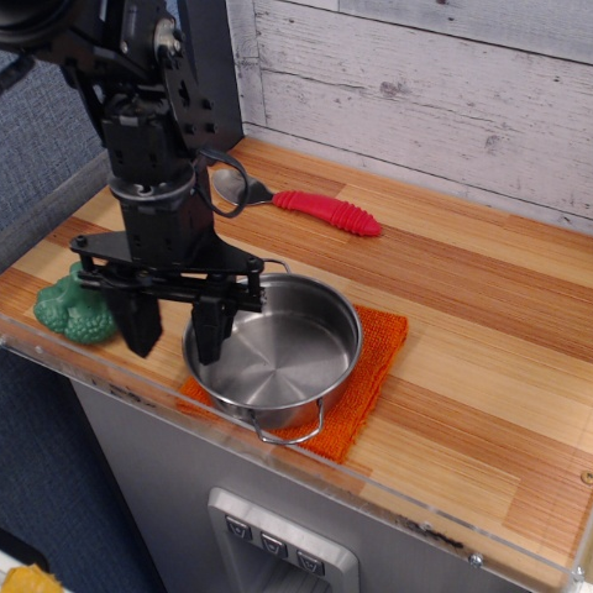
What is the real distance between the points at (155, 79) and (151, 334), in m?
0.166
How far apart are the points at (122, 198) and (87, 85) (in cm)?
5.0
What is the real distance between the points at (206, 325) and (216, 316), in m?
0.009
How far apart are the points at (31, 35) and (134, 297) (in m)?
0.179
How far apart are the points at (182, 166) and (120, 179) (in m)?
0.029
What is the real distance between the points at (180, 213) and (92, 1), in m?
0.117
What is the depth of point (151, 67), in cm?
29.9
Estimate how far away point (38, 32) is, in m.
0.231
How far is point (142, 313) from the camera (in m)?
0.410
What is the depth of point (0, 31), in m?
0.237
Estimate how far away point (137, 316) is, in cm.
40.4
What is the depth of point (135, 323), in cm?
40.2
